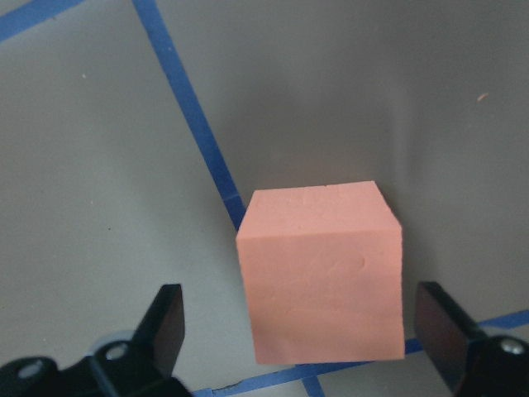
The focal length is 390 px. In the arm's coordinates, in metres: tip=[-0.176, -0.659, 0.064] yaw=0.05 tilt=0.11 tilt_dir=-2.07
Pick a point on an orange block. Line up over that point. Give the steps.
Orange block: at (320, 247)
Where the gripper would land: (299, 290)
Offset right in the image ~ 0.008 m
Offset up in the image ~ 0.023 m
Image right, in the arm's axes = (cos(yaw), sin(yaw)) = (cos(0.05), sin(0.05)) = (0.999, 0.050)
Image up, in the arm's axes = (-sin(yaw), cos(yaw)) = (-0.050, 0.999)
Move = offset right * image right + offset up * image up = 0.008 * (0.999, 0.050) + 0.023 * (-0.050, 0.999) = (0.007, 0.023) m
Target = tip + move = (-0.176, -0.659) + (0.007, 0.023) = (-0.169, -0.636) m
Distance to move = sqrt(0.007**2 + 0.023**2) = 0.024 m
Lined up to begin with (within 0.02 m)? 0.024 >= 0.02, so no
